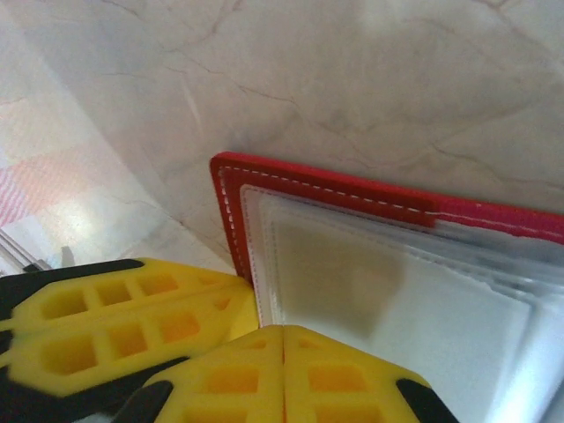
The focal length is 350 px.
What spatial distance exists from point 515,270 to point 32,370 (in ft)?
0.312

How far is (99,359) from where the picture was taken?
74mm

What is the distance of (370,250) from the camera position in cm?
7.6

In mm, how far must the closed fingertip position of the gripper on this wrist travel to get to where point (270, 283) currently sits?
17

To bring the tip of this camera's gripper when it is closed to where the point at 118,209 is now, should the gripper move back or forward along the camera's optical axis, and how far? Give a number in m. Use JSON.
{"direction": "forward", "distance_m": 0.065}

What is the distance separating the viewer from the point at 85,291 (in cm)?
9.4

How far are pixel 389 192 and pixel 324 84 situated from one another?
2.5 cm

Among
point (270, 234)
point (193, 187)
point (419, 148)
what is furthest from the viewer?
point (193, 187)

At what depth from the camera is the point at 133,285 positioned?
99mm

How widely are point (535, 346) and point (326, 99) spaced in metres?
0.063

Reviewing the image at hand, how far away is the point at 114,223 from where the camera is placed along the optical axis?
16.9cm

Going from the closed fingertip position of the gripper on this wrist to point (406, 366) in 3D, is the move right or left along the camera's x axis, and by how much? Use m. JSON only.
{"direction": "right", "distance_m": 0.031}

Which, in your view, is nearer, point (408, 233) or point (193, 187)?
point (408, 233)

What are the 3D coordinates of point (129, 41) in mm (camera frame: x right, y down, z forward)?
(-42, -49, 98)

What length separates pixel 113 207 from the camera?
0.525 ft

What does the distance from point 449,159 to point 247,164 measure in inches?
1.78

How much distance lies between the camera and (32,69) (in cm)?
14.4

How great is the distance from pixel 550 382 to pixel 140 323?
89 millimetres

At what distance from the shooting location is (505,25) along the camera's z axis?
4.8cm

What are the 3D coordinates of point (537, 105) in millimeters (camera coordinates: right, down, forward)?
(38, -16, 50)

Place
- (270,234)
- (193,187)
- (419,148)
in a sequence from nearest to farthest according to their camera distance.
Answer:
(419,148)
(270,234)
(193,187)

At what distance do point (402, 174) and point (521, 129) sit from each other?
0.067 feet

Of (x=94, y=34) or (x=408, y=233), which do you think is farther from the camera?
(x=94, y=34)

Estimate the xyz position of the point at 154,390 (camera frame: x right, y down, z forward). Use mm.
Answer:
(-22, 31, 60)

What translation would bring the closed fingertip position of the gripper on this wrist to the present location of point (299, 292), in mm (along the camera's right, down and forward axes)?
(4, -13, 3)

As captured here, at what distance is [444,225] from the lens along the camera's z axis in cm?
6.4
